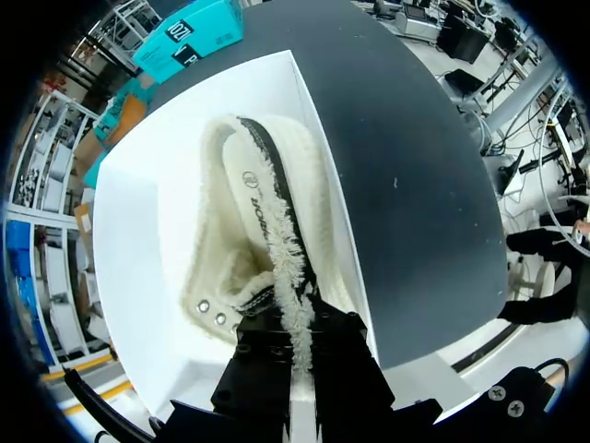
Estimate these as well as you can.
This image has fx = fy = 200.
<question>What depth does the camera see point column 437, row 117 at?</question>
<answer>23.4 centimetres</answer>
<question>how far away is point column 368, row 268 from the camera in this shot</question>
<answer>22.9 centimetres</answer>
<question>I need to know if point column 329, row 137 is closer than 10 centimetres to the camera. Answer yes or no.</question>
<answer>No</answer>
<question>depth from camera for point column 466, row 267</question>
<answer>20.7 centimetres</answer>
<question>What distance separates point column 432, row 134 from the camera?</question>
<answer>23.3 centimetres</answer>
